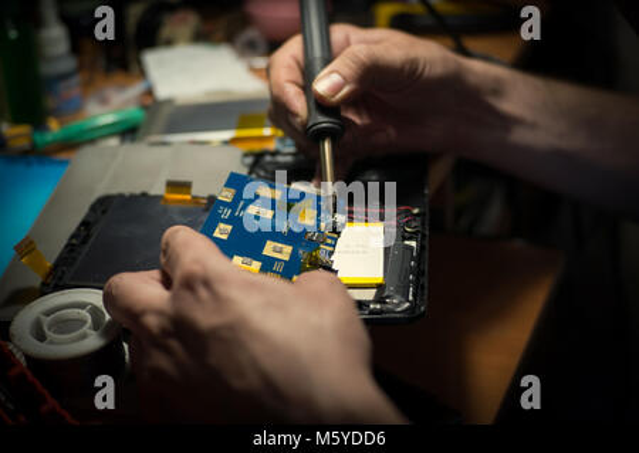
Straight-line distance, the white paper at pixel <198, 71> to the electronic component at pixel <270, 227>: 34 centimetres.
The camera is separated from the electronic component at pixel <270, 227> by 42 centimetres.
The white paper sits 72 centimetres from the camera.
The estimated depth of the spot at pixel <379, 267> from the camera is 42 centimetres.
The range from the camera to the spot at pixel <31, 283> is 45 centimetres.
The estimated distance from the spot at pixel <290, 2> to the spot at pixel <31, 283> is 39 centimetres.
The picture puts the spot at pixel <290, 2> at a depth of 74 centimetres.
